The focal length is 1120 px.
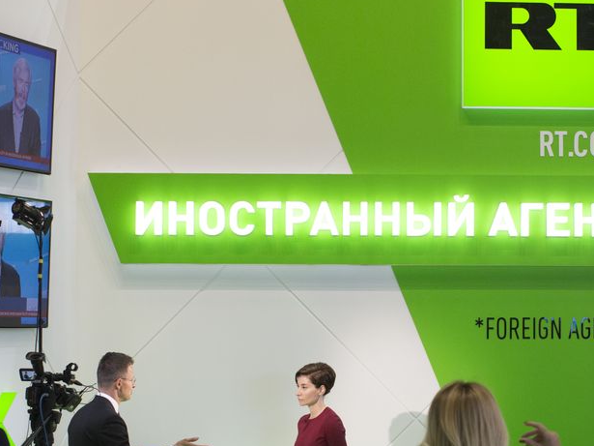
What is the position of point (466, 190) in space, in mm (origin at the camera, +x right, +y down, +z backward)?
(893, -174, -5873)

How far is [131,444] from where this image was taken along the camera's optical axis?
6097mm

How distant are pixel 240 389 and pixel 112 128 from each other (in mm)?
1562

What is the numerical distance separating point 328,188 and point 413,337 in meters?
0.91

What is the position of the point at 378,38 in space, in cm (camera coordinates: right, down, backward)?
(44, -100, -606)

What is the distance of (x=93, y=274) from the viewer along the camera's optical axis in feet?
20.1

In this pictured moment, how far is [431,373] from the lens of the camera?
19.5 ft

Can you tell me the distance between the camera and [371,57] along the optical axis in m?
6.06

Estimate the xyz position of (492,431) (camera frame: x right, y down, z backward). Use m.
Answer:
(0.42, 0.44, -2.36)

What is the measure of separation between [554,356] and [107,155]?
2630 mm

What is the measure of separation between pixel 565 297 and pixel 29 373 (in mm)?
2738

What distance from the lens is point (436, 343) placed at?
5.93m

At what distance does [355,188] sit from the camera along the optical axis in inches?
233

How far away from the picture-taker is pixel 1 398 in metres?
5.48

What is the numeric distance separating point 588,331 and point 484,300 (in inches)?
22.9

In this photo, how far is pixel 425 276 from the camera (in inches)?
234

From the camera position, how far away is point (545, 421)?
19.3 ft

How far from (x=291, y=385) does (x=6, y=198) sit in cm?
175
